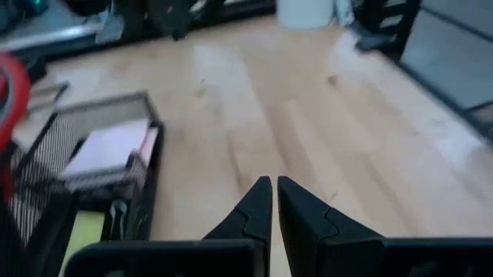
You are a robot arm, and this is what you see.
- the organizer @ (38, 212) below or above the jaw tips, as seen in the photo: Below.
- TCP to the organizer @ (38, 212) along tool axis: 5.9 centimeters.
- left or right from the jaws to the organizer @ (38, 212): Left.
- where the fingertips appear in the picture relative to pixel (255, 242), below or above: Above.
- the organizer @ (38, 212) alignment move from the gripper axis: Left: 16.8 centimeters and down: 5.9 centimeters.
